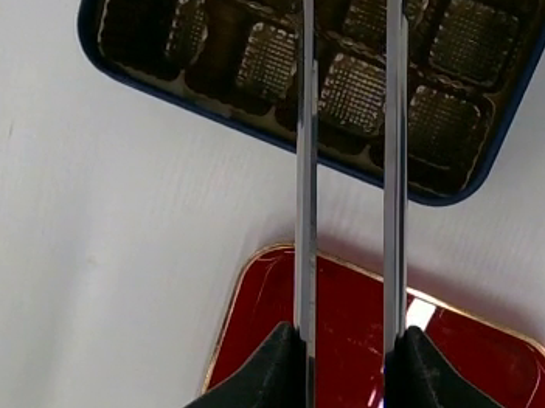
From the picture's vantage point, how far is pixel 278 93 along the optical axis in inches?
12.01

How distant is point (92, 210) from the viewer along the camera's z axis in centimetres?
35.2

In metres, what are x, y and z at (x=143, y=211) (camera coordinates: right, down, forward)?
(-0.068, 0.005, 0.342)

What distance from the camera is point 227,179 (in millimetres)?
324

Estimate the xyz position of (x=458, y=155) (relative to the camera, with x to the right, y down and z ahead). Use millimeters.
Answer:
(86, -22, 276)

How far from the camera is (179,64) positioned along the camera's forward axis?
0.32 m

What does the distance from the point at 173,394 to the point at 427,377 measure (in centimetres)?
27.5

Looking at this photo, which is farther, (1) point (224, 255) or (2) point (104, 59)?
(1) point (224, 255)

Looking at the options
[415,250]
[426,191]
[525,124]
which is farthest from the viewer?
[415,250]

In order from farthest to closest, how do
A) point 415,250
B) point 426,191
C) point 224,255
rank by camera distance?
1. point 224,255
2. point 415,250
3. point 426,191

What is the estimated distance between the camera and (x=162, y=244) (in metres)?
0.34

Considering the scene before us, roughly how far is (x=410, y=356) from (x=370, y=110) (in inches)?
7.56

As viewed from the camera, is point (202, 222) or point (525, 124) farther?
point (202, 222)

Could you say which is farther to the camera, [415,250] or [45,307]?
[45,307]

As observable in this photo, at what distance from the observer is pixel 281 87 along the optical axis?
0.30m

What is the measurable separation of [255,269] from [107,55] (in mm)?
117

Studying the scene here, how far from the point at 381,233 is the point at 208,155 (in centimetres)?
9.8

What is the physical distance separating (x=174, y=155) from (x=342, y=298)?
115mm

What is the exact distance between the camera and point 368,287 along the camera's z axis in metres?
0.30

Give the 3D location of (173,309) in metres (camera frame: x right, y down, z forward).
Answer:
(-0.054, 0.059, 0.343)

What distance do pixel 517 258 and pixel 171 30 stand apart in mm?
203

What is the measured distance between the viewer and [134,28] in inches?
11.62

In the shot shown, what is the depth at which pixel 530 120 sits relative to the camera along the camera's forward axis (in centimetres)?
27.2
